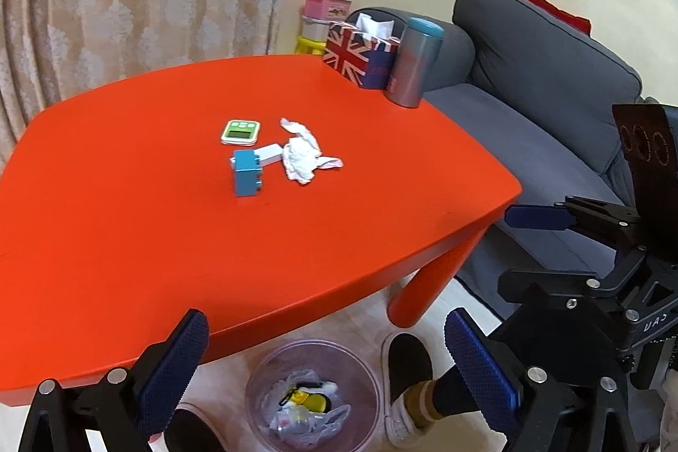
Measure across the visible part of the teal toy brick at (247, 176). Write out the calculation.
Real size ~ 4.2 cm
Edges: (246, 149), (249, 195)
Apparent size = sqrt((249 - 246)**2 + (195 - 149)**2) = 46 px
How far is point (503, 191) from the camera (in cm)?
35.8
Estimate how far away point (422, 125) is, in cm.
43.3
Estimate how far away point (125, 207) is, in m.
0.226
